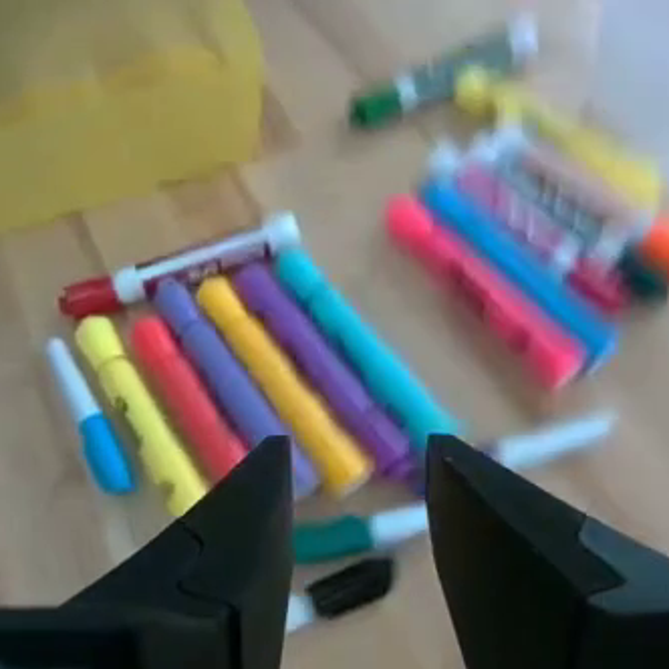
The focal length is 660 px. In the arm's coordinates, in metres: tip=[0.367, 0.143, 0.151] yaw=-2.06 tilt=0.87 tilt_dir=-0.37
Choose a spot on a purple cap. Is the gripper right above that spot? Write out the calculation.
Purple cap: at (246, 410)
Going straight down, the gripper lands at: (398, 615)
Offset right in the image ≈ -0.059 m
Offset up in the image ≈ 0.081 m
Image right, in the arm's axes = (cos(yaw), sin(yaw)) = (cos(-2.06), sin(-2.06)) = (-0.470, -0.883)
Image up, in the arm's axes = (-sin(yaw), cos(yaw)) = (0.883, -0.470)
Move = offset right × image right + offset up × image up = -0.059 × (-0.470, -0.883) + 0.081 × (0.883, -0.470) = (0.099, 0.014) m
New position = tip + move = (0.367, 0.143) + (0.099, 0.014) = (0.466, 0.157) m
Length of the move = √(0.099² + 0.014²) = 0.100 m
Lined up (within 0.02 m)? 0.100 ≥ 0.02, so no
